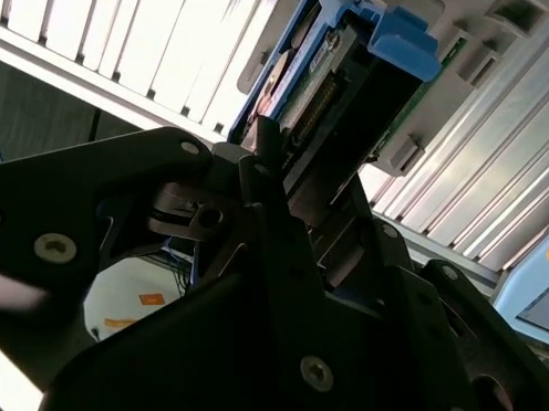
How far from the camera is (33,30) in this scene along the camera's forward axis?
429 mm

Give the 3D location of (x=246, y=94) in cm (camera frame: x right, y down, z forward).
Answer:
(-2.9, -11.4, 44.5)

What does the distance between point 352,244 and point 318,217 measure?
0.044 ft

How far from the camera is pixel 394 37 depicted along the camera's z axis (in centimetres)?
10.6

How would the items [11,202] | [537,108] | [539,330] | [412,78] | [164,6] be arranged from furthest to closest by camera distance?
[539,330], [537,108], [164,6], [412,78], [11,202]

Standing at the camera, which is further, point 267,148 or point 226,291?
point 267,148

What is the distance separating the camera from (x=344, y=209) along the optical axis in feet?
0.430

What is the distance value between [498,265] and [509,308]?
0.174 feet

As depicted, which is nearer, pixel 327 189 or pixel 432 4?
pixel 327 189

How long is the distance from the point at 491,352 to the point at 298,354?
5.9cm

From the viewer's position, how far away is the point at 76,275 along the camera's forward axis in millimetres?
67

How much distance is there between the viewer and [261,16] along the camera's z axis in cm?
41.1

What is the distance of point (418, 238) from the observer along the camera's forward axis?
0.537 metres

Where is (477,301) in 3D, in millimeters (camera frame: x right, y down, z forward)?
(53, 25, 114)

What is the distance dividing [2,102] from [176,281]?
0.801 metres

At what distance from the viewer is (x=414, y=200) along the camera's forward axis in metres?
0.511

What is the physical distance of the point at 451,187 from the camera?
49.8cm

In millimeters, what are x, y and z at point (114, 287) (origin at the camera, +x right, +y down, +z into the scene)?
(-561, 289, 1530)

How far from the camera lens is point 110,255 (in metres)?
0.097

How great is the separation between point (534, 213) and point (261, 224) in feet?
1.689

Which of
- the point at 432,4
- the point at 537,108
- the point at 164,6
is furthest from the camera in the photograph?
the point at 537,108

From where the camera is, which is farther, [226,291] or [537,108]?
[537,108]

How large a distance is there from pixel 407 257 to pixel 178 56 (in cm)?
38.1
